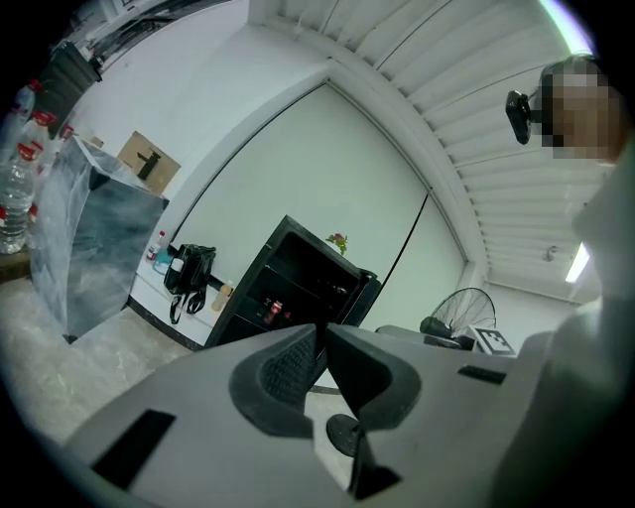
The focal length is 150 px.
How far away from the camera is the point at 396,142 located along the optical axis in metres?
1.38

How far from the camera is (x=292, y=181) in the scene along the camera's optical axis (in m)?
1.07

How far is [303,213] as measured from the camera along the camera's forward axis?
1.12m

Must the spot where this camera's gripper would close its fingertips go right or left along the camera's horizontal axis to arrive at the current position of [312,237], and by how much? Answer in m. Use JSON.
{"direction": "left", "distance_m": 0.033}

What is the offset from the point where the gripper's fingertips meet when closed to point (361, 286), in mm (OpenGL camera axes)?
(150, -72, -435)

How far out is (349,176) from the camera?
4.022ft

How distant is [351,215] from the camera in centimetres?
126.0

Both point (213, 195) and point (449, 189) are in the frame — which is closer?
point (213, 195)

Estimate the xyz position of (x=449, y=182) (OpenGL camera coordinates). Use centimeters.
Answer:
(167.8, 91.8, -146.3)

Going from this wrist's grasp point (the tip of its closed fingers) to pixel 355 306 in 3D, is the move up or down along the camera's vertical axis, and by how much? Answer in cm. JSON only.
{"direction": "down", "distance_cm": 13.5}

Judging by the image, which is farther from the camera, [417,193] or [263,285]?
[417,193]

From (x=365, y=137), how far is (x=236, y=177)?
127.7cm

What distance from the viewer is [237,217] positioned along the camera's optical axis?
976 mm

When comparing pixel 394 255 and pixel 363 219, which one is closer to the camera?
pixel 363 219

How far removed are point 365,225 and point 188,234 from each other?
1440mm

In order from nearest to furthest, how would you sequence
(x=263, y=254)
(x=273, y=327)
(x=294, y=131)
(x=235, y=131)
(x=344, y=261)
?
(x=263, y=254)
(x=344, y=261)
(x=273, y=327)
(x=235, y=131)
(x=294, y=131)

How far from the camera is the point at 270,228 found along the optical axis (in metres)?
1.05

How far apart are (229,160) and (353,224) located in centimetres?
112.4

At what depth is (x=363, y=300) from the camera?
50.8 centimetres

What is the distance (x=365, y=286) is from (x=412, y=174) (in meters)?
1.74

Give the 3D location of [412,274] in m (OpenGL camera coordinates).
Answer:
(1.098, -0.254, -1.608)

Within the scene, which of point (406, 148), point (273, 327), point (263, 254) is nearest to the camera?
point (263, 254)

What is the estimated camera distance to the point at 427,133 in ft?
3.95

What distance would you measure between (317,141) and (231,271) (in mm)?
1256

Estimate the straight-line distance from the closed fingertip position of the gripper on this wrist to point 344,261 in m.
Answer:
0.42

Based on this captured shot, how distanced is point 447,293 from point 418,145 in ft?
7.40

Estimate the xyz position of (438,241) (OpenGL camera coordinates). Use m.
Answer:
(1.644, 0.160, -1.767)
